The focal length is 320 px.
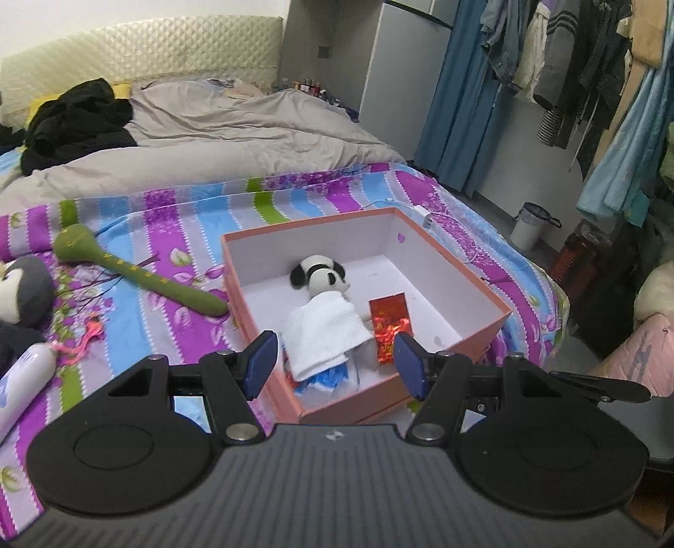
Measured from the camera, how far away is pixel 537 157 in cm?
182.9

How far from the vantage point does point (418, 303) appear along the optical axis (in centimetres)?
56.8

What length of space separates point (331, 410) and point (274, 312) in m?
0.26

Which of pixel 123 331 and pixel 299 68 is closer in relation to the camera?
pixel 123 331

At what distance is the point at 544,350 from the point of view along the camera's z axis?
22.06 inches

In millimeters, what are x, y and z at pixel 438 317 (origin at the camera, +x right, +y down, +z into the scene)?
(185, 94, 547)

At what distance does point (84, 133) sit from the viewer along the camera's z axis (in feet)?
2.29

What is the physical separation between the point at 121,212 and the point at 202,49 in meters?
1.45

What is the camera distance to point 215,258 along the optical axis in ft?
1.90

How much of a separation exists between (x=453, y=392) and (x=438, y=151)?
2.61 m

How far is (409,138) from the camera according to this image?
7.682 ft

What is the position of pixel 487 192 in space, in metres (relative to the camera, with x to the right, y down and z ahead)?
(1.209, -0.586, 2.278)

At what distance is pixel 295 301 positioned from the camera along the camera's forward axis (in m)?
0.54

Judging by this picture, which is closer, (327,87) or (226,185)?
(226,185)

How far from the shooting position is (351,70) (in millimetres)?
1832

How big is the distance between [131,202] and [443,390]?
73.4cm

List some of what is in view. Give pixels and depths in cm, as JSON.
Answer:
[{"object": "orange box", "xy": [493, 304], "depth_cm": 43.5}, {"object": "panda plush", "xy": [319, 275], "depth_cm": 51.0}, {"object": "bed", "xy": [177, 270], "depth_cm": 52.8}]

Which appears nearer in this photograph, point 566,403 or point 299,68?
point 566,403
